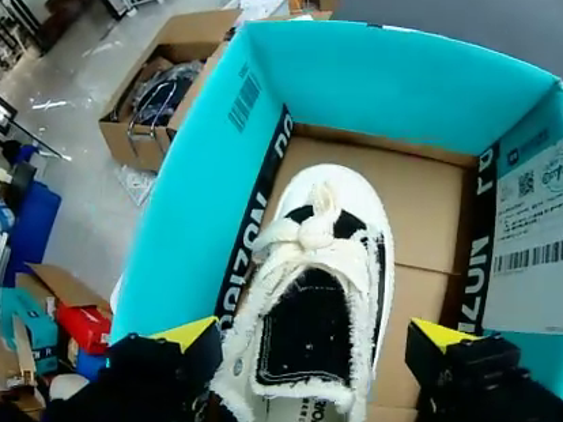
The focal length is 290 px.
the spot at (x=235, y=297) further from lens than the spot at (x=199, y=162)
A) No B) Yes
B

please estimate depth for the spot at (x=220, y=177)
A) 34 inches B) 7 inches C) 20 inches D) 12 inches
B

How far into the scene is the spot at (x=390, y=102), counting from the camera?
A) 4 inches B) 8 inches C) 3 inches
B

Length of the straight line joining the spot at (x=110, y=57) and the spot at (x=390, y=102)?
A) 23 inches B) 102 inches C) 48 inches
B

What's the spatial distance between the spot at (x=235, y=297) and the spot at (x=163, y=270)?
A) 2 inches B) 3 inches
B

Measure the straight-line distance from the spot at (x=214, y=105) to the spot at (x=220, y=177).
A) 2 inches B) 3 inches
A

